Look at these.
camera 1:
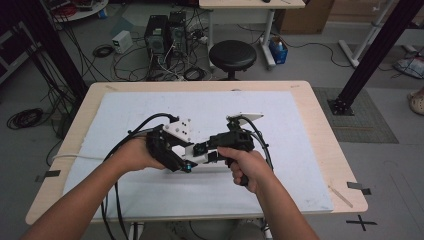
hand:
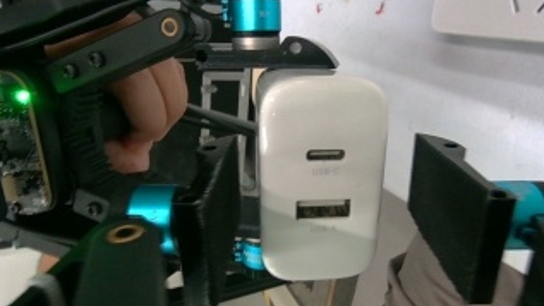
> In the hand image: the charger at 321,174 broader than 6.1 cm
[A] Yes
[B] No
[B] No
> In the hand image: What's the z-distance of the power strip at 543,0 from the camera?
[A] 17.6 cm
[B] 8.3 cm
[A] 17.6 cm
